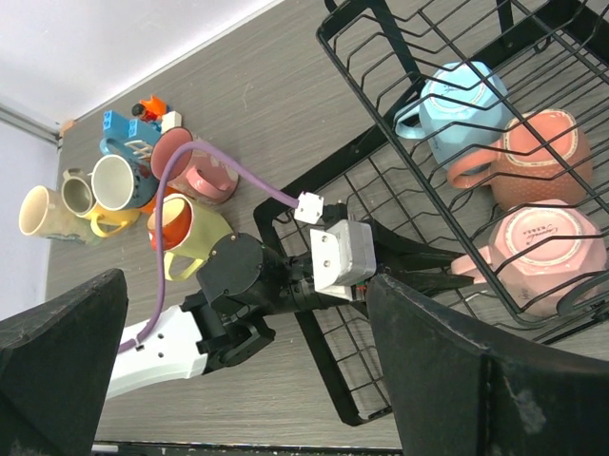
<question>Sorting the light blue cup located at (439, 111) and the orange mug located at (518, 190) by pixel row counted from the top, smallest first, which ends up first in the list: the light blue cup located at (439, 111) or the orange mug located at (518, 190)?</question>
<answer>the light blue cup</answer>
<question>I want a half-size crop that excludes the light blue cup located at (439, 111). Which half do I discard, left or right?</question>
<answer>right</answer>
<question>If the light blue cup located at (439, 111) is pushed straight away from the pink mug located at (565, 258), which way does the light blue cup located at (439, 111) slide in the image, left or right?</question>
<answer>left</answer>
